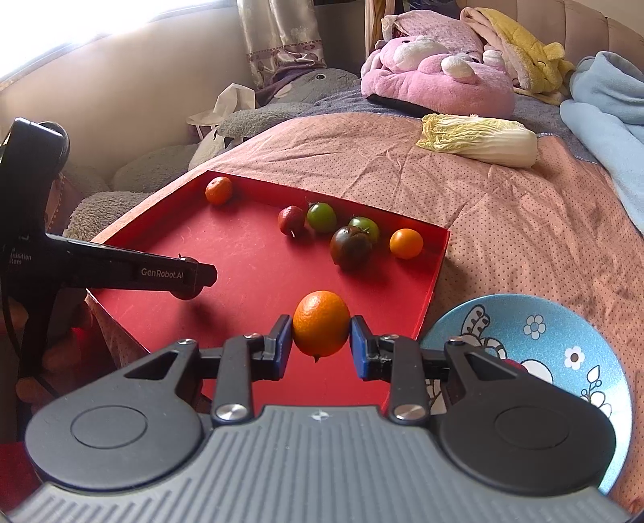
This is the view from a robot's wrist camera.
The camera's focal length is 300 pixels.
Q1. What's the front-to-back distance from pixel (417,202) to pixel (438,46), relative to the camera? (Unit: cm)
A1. Just about 18.9 cm.

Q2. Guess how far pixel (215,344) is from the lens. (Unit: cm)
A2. It's about 23.0 cm away.

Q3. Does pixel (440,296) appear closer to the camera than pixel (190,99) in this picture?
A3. yes

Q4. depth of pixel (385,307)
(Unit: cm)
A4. 24.8 cm from the camera.

